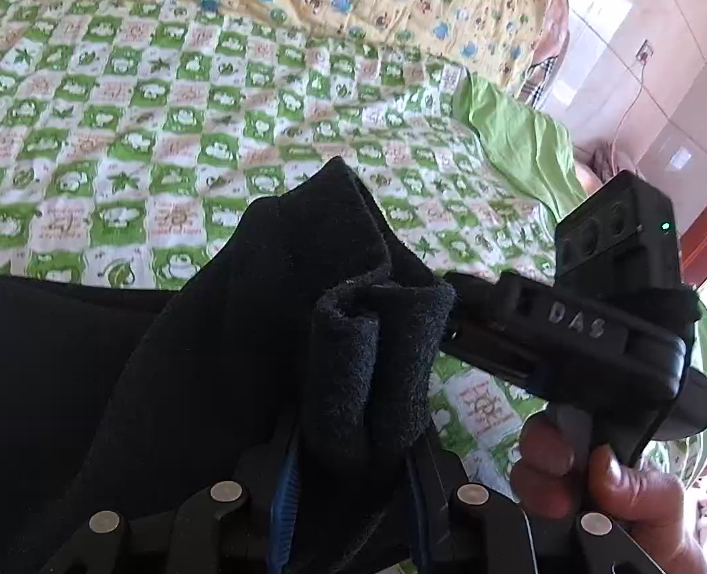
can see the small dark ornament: nope
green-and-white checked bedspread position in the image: column 94, row 127
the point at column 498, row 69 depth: 70.9 centimetres
